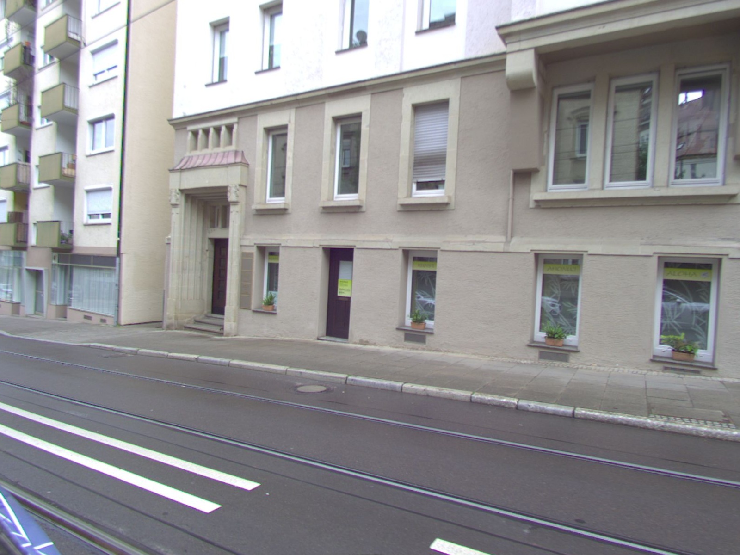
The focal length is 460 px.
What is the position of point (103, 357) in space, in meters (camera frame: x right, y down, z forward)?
(-5.87, 1.71, 10.19)

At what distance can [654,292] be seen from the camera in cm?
769

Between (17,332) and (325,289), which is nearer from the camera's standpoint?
(325,289)

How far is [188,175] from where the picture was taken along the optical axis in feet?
45.4

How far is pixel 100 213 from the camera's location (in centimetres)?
1761

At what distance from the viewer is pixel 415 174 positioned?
407 inches

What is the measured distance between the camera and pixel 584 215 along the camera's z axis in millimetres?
8309

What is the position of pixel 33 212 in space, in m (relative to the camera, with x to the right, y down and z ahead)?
(-15.32, -2.88, 21.06)

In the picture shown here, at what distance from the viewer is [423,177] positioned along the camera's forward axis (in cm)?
1020

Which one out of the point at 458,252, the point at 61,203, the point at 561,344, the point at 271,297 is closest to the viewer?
the point at 561,344

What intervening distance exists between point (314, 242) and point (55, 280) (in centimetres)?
1472

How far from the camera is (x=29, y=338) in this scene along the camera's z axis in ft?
45.2

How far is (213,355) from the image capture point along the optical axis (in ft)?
31.2

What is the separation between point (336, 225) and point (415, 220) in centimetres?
214

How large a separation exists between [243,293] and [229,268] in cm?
220

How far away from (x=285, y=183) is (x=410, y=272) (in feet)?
18.9

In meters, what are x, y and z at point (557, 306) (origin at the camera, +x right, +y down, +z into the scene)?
(3.68, 0.55, 9.07)

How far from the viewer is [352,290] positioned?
1133 cm

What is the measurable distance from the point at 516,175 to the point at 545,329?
3.01 metres

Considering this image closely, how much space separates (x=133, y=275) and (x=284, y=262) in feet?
26.1

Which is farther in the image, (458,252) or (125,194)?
(125,194)

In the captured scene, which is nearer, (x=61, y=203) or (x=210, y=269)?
(x=210, y=269)

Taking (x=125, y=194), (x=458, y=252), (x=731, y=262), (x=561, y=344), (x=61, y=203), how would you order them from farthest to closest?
(x=61, y=203) → (x=125, y=194) → (x=458, y=252) → (x=561, y=344) → (x=731, y=262)
